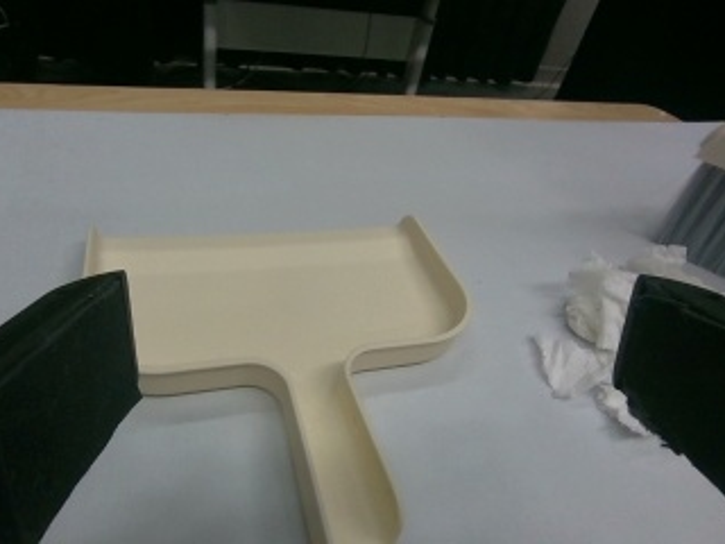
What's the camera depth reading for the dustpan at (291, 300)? The camera is 24.1 centimetres from the dustpan at (291, 300).
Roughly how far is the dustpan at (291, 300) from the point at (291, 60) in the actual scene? I get 202.8 centimetres.
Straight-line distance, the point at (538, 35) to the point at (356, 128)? About 240.0 centimetres, straight-line.
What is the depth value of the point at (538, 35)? About 241.2 centimetres.
